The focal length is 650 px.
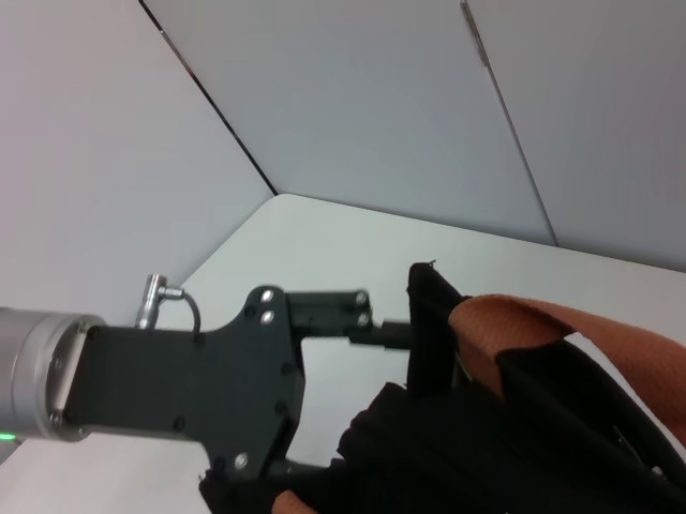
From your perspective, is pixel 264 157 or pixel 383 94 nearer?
pixel 383 94

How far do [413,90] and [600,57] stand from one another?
158 mm

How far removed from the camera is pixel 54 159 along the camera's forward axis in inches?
25.82

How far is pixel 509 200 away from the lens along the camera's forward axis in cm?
52.8

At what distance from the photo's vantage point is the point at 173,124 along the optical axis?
2.378ft

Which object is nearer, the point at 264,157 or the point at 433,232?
the point at 433,232

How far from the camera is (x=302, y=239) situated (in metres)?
0.708

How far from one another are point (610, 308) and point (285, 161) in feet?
1.334

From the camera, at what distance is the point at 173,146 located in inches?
28.75

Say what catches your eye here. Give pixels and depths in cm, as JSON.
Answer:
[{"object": "pale panelled wall", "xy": [376, 96], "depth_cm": 53.2}]

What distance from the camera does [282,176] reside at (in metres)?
0.771

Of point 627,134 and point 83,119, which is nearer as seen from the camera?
point 627,134

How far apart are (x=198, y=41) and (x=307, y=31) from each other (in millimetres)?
179

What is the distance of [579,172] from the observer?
45.3cm

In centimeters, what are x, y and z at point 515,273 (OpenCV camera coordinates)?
(13.2, 1.2, 52.1)

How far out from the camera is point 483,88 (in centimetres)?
44.7

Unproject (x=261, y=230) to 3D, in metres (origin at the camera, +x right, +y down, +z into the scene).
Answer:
(-0.106, -0.033, 0.766)

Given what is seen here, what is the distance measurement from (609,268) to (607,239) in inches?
0.89
